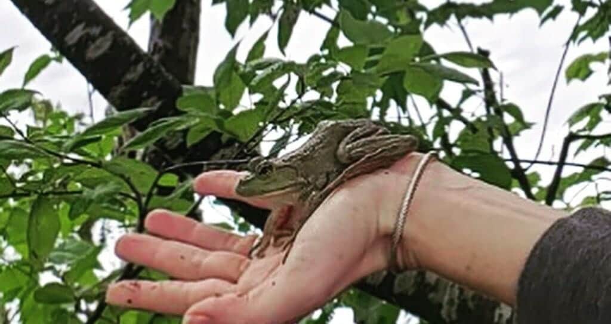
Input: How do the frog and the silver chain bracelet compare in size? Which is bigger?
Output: frog
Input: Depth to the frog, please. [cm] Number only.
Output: 92.5
